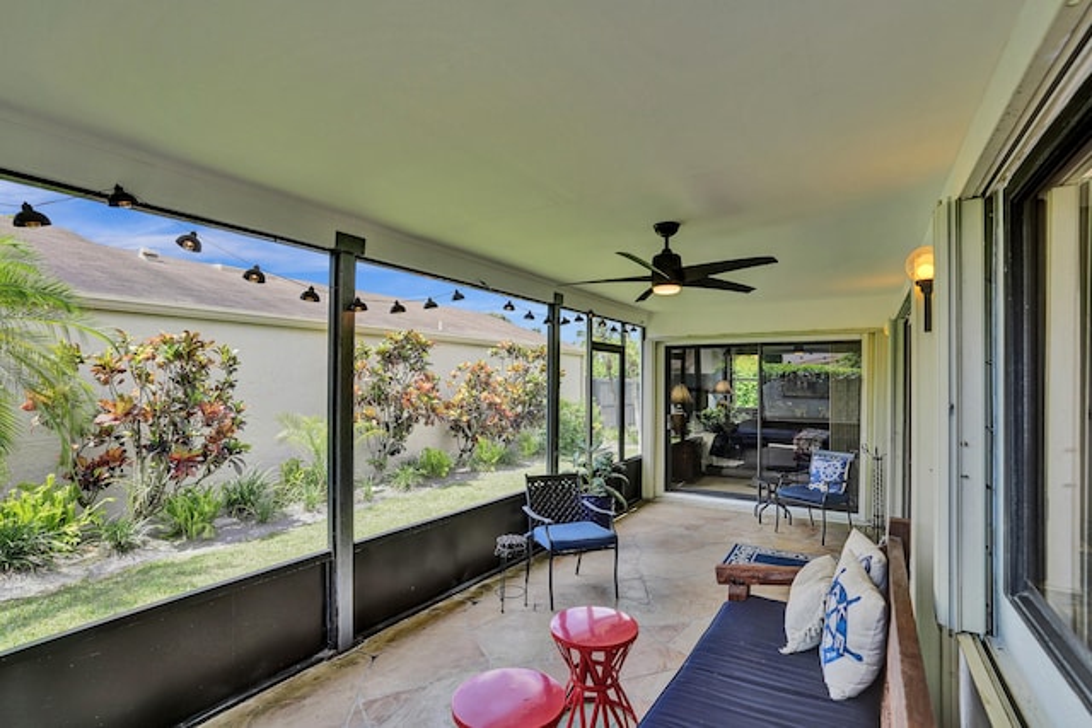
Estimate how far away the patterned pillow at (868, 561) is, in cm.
214.8
